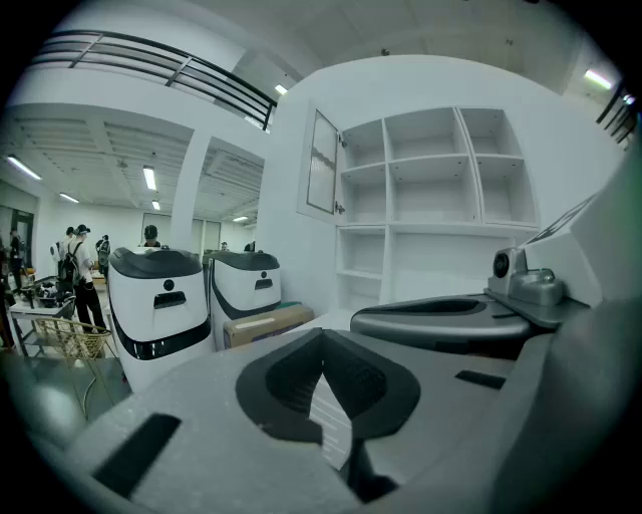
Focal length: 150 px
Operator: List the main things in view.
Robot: gripper, shelves, open cabinet door, white machines, cardboard box, chair, people, railing, ceiling lights
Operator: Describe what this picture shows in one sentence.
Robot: A fisheye view from a gripper shows a white wall cabinet with open shelves and one open door, two white machines with dark tops beside it, and several people standing in a bright room at the left.
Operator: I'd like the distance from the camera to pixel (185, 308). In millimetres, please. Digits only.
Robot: 595
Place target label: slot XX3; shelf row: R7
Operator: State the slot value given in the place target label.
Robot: XX3
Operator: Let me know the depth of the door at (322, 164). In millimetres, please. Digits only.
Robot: 692
